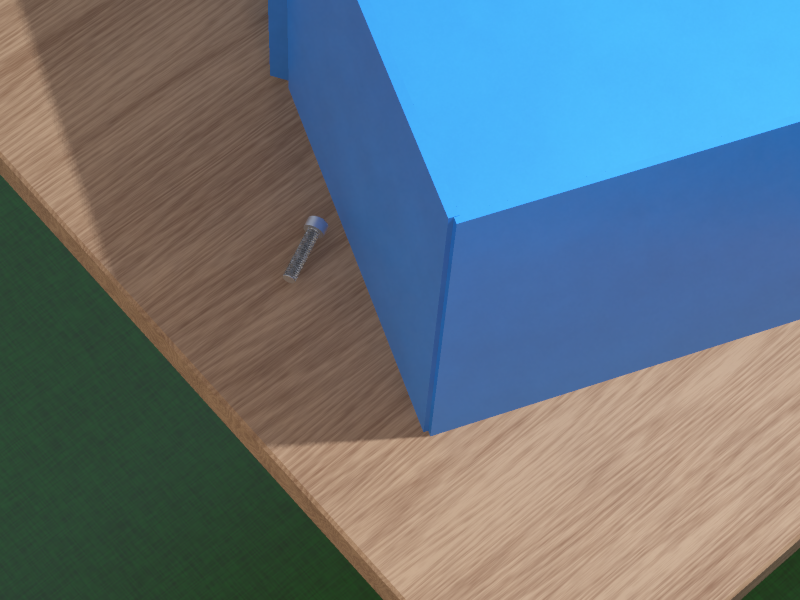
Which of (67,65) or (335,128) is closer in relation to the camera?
(335,128)

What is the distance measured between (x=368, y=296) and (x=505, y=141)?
9.66 inches

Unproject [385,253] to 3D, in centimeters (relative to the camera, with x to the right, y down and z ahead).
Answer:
(-0.7, -2.4, 112.0)

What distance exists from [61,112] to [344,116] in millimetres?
209

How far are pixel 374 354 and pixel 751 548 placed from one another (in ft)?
0.74

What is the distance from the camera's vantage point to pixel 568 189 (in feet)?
3.16

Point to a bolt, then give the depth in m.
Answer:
(307, 243), 1.203 m

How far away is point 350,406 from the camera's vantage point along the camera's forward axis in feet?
3.84

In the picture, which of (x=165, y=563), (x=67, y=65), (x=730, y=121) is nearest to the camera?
(x=730, y=121)

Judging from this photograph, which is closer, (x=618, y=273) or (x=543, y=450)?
(x=618, y=273)

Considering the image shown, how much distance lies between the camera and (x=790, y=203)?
1061 millimetres

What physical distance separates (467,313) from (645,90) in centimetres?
13.9

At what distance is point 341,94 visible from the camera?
110.9cm

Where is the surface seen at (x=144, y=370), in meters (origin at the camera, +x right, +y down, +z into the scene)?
(-0.218, 0.060, 1.865)

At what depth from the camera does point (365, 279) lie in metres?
1.20

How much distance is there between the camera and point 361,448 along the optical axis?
1.16m

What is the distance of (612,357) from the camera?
1156mm

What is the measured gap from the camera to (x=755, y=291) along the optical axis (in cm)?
114.5
